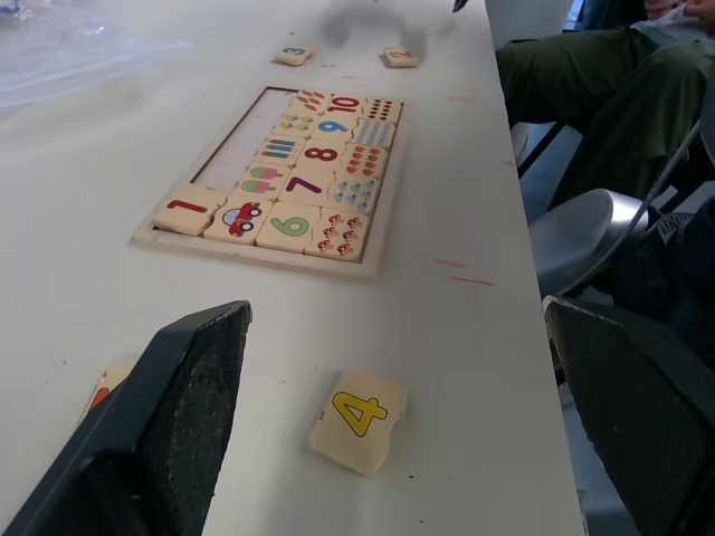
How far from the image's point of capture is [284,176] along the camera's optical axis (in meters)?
0.271

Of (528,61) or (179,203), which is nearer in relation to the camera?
(179,203)

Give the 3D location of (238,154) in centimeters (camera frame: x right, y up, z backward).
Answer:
(-8.1, 7.4, -29.3)

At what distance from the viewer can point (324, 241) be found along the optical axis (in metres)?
0.231

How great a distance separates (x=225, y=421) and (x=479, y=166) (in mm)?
258

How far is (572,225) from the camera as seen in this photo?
0.472 m

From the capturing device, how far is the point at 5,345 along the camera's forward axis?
7.13 inches

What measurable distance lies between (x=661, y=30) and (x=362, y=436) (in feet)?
4.075

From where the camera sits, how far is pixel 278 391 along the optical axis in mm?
174

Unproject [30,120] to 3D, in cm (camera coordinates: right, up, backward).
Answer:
(-23.6, 10.4, -31.1)

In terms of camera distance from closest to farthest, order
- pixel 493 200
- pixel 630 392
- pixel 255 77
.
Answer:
pixel 630 392
pixel 493 200
pixel 255 77

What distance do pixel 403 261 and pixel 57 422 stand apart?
16.3cm

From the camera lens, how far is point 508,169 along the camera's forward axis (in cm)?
29.9

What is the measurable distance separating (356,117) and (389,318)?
184 millimetres

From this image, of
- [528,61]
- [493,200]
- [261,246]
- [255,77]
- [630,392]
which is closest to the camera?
[630,392]

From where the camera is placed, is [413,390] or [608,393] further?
[413,390]

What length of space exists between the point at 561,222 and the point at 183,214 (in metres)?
0.400

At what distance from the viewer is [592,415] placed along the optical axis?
0.277 ft

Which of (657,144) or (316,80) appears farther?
(657,144)

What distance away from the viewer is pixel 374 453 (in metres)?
0.155

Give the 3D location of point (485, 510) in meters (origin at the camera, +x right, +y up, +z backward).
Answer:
(0.042, -0.083, -0.147)

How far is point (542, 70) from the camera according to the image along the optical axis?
3.421ft

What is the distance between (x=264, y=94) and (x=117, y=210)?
166 millimetres
